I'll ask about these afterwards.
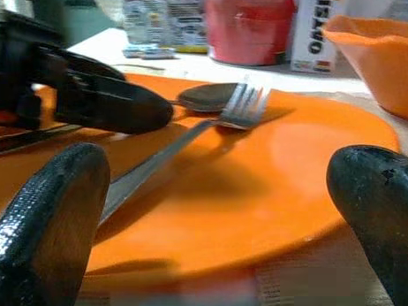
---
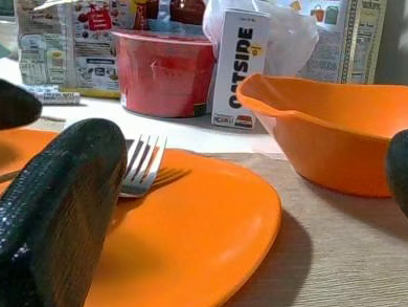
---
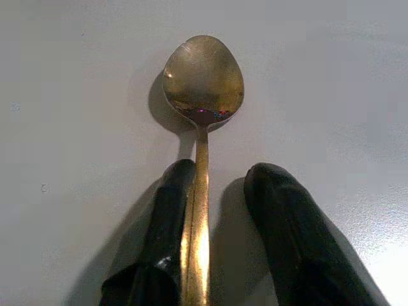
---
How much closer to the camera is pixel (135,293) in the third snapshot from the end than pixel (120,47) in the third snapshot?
1.6 inches
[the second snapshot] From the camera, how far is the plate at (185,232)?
approximately 8.1 inches
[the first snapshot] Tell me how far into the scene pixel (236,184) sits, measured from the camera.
approximately 6.3 inches
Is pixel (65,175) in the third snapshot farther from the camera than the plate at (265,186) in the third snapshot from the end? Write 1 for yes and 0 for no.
0
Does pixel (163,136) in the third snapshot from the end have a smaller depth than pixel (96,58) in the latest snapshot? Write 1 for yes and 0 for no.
0
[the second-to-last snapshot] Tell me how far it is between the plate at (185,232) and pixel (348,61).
approximately 13.1 inches
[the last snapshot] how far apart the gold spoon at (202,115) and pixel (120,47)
approximately 2.8 inches
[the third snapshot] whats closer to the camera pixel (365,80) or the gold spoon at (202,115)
the gold spoon at (202,115)
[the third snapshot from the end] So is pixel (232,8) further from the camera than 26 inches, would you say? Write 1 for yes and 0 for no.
0
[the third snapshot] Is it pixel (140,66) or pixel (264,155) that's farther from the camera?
pixel (140,66)
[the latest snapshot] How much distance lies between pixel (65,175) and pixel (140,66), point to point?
approximately 2.7 inches
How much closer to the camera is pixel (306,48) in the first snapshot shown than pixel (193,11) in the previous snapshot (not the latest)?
5.5 inches
